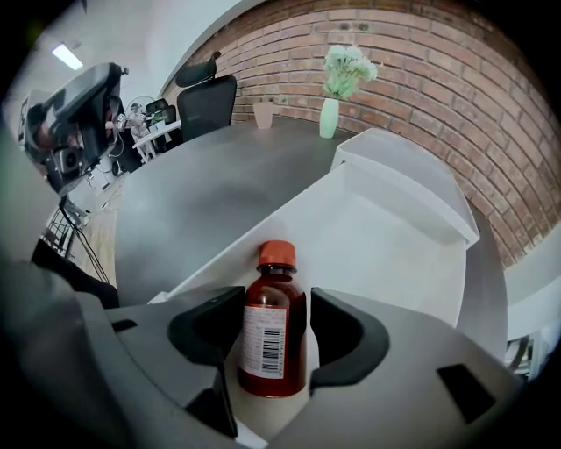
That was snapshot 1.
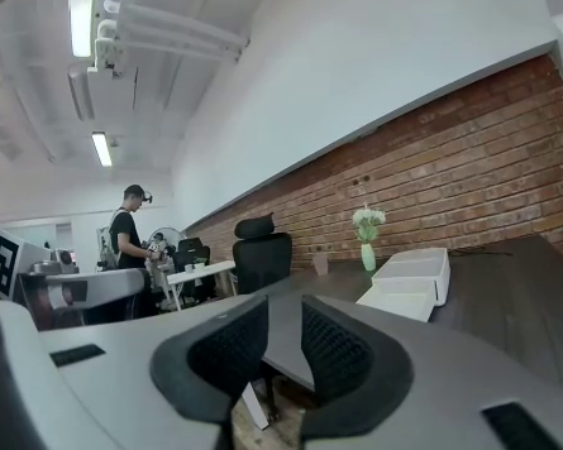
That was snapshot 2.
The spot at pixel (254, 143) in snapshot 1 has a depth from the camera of 37 centimetres.
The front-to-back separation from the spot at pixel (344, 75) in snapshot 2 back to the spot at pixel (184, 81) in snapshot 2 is 121 centimetres.
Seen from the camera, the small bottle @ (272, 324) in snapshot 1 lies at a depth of 7 centimetres.
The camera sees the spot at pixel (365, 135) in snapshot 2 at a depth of 93 centimetres.
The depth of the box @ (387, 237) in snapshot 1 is 13 centimetres.
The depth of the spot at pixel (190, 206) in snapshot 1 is 21 centimetres.
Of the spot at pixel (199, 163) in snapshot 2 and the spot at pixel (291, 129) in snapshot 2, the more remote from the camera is the spot at pixel (199, 163) in snapshot 2.
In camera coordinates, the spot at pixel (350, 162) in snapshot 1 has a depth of 13 centimetres.
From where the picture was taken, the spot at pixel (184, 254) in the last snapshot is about 244 centimetres away.
